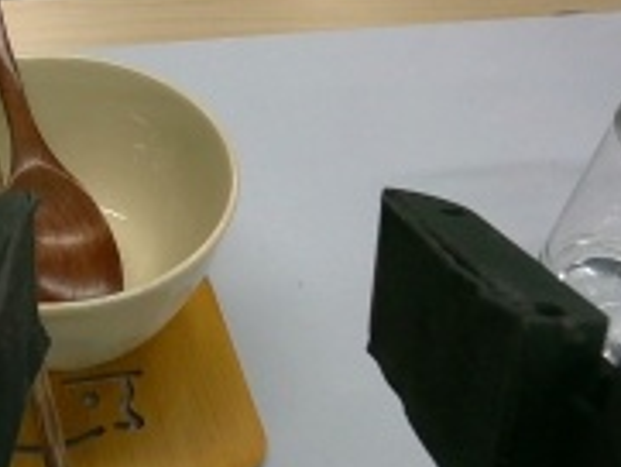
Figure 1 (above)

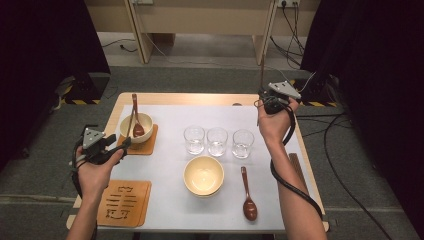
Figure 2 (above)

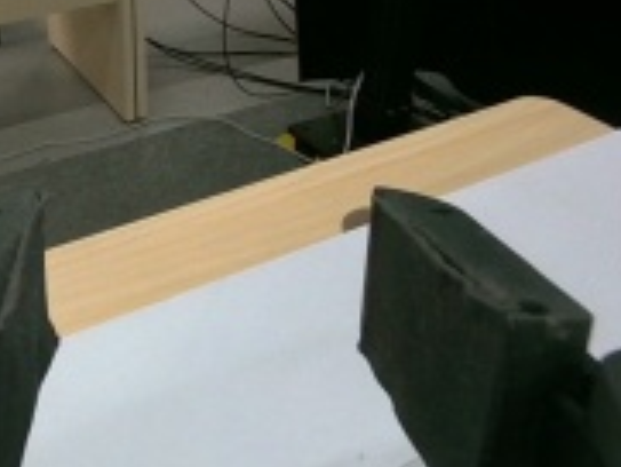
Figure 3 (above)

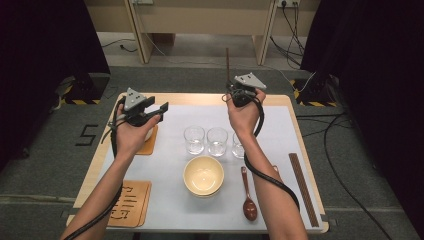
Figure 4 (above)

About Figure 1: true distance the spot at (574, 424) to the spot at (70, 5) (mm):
448
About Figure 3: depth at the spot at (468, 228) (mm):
97
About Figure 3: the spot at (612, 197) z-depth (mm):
540
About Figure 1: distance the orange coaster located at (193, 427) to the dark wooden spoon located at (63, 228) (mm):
79
